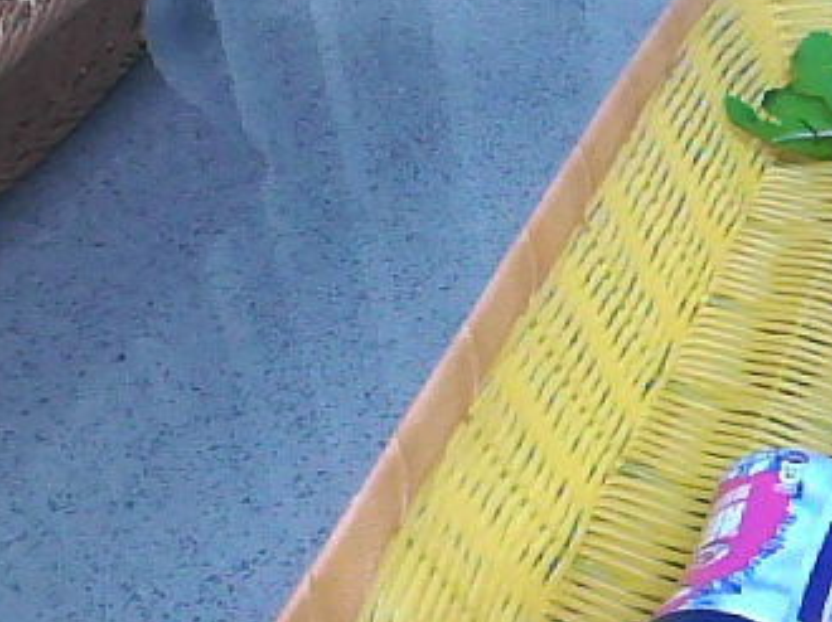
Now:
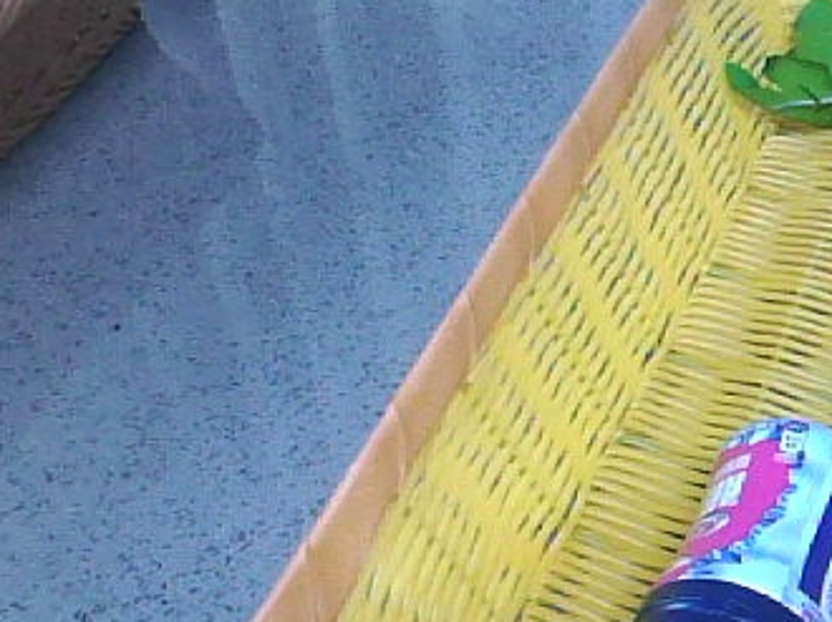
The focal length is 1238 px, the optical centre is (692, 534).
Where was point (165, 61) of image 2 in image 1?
[171, 93]
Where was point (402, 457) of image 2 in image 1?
[404, 488]
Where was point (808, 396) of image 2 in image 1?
[806, 426]
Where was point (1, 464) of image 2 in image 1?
[4, 494]
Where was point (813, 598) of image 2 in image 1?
out of view
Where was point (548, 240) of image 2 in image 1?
[550, 272]
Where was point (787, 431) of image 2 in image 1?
[786, 462]
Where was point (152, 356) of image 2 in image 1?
[156, 386]
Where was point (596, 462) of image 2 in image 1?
[596, 491]
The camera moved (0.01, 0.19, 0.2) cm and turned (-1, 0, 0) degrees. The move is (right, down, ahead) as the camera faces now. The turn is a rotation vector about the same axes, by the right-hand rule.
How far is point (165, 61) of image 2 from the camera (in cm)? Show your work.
In image 1: (171, 93)
Lens distortion: small
Corrected for the turn = (171, 93) rotated by (1, 0, 0) degrees = (168, 68)
Parallax in y = 68 - 61 = 7 px, too small to triangulate
Depth ≈ 50.6 cm
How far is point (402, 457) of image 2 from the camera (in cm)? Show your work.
In image 1: (404, 488)
Lens distortion: small
Corrected for the turn = (404, 488) rotated by (1, 0, 0) degrees = (404, 466)
Parallax in y = 466 - 457 = 9 px, too small to triangulate
Depth ≈ 28.2 cm
